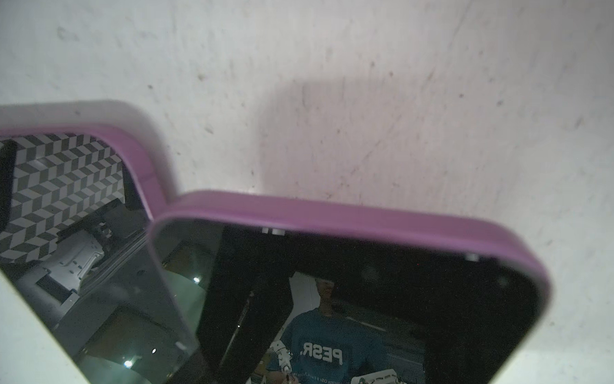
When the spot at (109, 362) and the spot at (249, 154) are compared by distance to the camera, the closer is the spot at (249, 154).
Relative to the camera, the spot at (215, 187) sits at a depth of 7.8 centimetres.
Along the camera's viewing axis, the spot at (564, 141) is 5.9 centimetres out.
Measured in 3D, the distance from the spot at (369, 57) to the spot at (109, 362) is 16.2 centimetres.
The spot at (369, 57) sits 5.8 centimetres from the camera.
